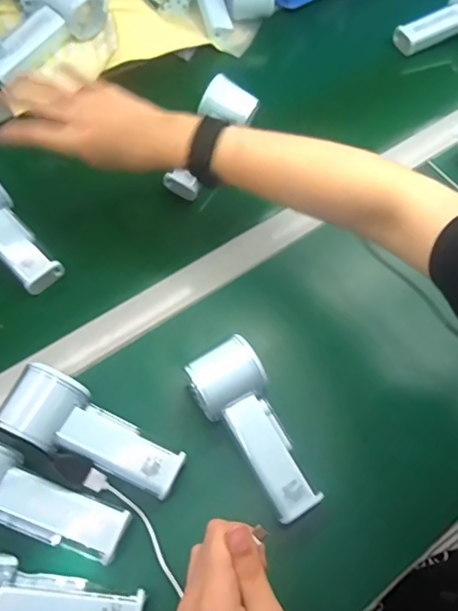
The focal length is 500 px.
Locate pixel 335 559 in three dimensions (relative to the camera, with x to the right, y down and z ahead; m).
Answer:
(0.120, 0.285, 0.574)

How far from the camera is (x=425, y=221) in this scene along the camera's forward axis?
37.2cm

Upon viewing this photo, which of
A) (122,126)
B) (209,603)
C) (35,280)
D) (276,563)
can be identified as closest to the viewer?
(209,603)

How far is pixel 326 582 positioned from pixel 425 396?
23.4 cm

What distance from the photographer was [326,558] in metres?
0.576

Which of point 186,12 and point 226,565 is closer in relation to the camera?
point 226,565

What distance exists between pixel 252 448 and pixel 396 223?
0.212m

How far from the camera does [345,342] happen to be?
570 millimetres

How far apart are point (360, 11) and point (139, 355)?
740mm

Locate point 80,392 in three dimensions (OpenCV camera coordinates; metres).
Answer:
(-0.123, 0.072, 0.426)

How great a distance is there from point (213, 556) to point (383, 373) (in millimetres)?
330

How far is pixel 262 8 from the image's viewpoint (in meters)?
0.698

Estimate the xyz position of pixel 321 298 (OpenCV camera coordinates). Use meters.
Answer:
(0.105, -0.008, 0.564)

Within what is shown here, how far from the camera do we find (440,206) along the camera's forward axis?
36.7 cm

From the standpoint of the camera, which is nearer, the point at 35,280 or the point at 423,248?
the point at 423,248

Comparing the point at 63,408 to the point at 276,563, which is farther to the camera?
the point at 276,563

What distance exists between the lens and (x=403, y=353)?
54.0cm

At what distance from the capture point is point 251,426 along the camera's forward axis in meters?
0.417

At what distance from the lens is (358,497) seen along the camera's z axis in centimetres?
58.0

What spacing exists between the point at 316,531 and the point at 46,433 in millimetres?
344

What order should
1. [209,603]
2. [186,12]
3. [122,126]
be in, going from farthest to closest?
1. [186,12]
2. [122,126]
3. [209,603]

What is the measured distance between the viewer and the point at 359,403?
580mm

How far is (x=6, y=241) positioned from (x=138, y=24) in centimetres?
33.5
